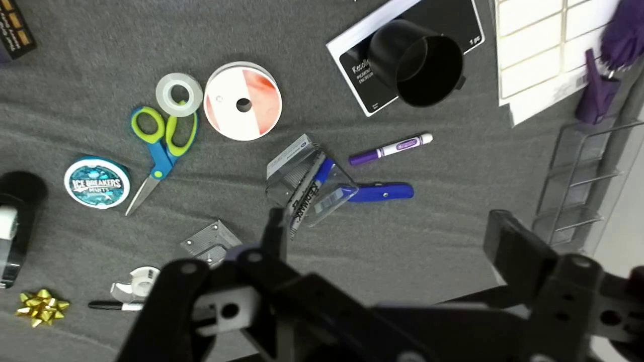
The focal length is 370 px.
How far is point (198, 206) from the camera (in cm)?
57.9
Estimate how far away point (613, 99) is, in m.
0.624
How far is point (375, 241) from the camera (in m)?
0.709
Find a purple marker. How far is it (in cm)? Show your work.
Location: (365, 157)
Edge pixels: (349, 162), (432, 136)
Size in the image = √((432 - 349)² + (162 - 136)²) = 87 px
Physical size ≈ 14.3 cm
Depth = focal length × physical size / size in the image = 370 × 14.3 / 87 = 60.8 cm
